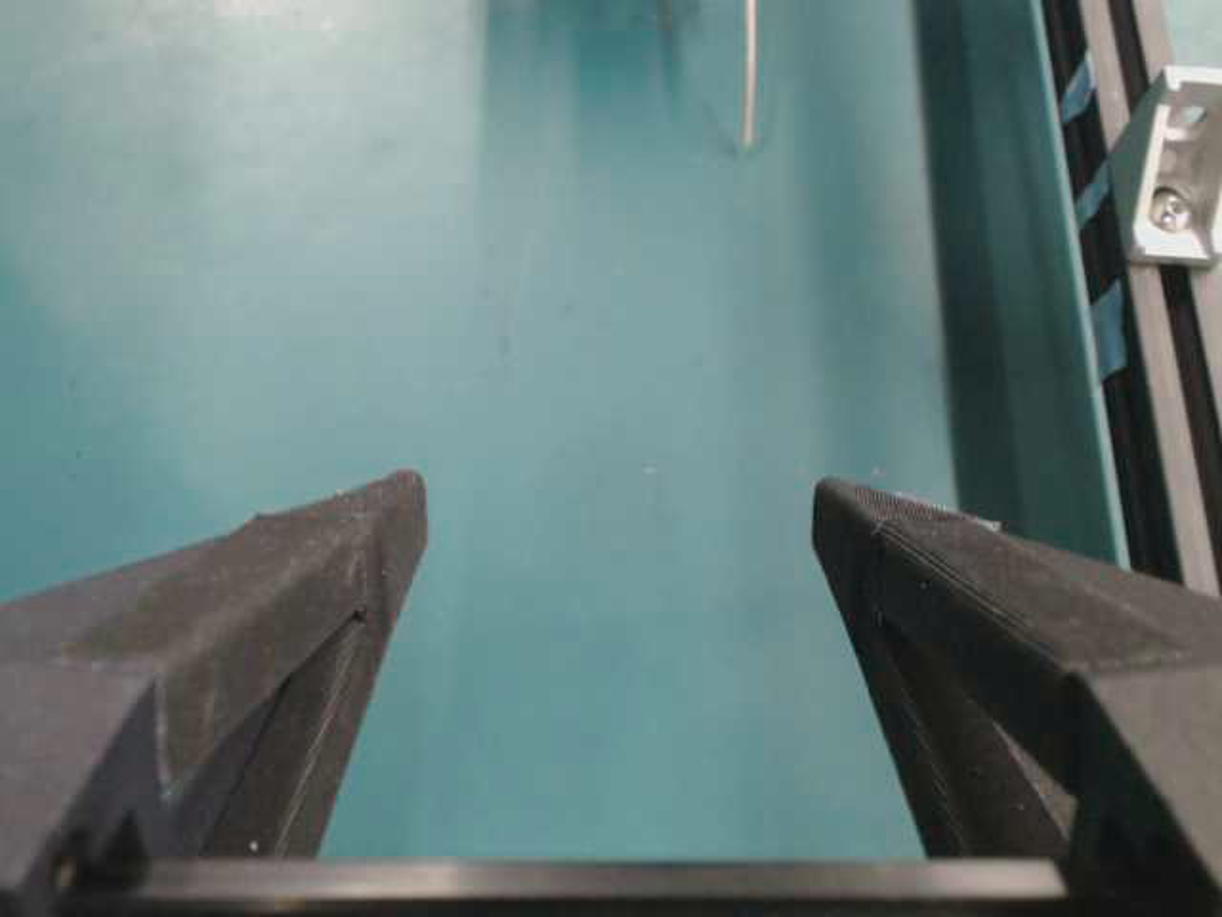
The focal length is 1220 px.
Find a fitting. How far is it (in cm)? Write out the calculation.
Position in the image: (1171, 182)
Opposite edges: (1166, 67), (1166, 264)
Apparent size = 264 - 67 = 197 px
True size: about 3.8 cm
Distance from the camera = focal length * true size / apparent size = 1220 * 3.8 / 197 = 23.5 cm
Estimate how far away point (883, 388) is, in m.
0.274
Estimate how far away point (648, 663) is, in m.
0.246
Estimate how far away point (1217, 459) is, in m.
0.229
